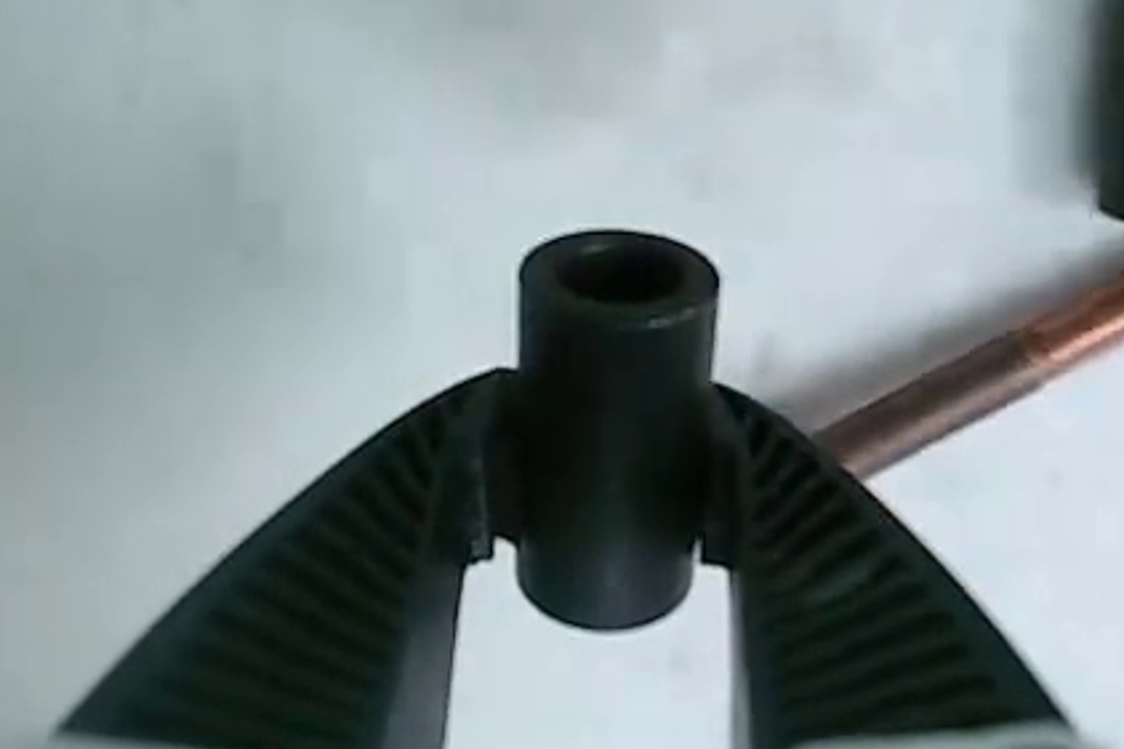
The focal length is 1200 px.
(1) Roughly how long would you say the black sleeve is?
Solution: 4.3 cm
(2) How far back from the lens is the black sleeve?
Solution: 11.9 cm
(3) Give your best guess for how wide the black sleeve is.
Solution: 2.3 cm
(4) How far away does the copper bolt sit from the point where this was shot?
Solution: 17.0 cm
